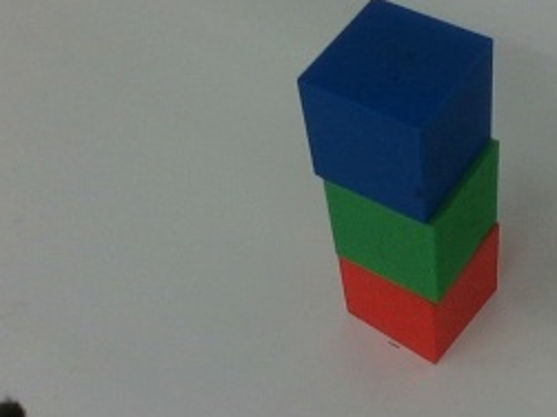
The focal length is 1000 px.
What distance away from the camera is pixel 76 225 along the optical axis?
530mm

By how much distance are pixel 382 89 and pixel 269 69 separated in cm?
24.0

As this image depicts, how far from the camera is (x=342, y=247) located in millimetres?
420

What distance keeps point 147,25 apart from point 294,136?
13.4cm

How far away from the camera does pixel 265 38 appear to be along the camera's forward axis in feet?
1.96

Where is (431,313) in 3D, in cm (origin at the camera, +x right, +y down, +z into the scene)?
(6.4, 4.4, 41.7)

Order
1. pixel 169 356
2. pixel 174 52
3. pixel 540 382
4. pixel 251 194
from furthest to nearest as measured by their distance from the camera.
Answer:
pixel 174 52, pixel 251 194, pixel 169 356, pixel 540 382

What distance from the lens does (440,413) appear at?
43.2cm

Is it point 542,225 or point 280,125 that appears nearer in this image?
point 542,225

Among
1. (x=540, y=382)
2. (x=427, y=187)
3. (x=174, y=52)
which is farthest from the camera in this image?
(x=174, y=52)

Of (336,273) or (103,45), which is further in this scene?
(103,45)

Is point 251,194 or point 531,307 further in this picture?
point 251,194

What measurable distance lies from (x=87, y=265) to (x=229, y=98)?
0.415 feet

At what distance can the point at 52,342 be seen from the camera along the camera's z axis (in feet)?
1.60

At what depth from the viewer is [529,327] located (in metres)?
0.45

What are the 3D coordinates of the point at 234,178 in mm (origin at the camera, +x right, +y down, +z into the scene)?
(-23, -16, 533)

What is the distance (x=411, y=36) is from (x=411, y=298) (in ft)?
0.38

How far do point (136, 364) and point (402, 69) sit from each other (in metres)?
0.20

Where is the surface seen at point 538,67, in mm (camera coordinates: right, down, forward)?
(145, -79, 552)

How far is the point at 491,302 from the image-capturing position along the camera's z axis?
0.46 m

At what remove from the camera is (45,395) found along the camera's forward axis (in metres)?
0.47

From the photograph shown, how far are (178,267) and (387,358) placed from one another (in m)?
0.12

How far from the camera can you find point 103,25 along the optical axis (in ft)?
2.05
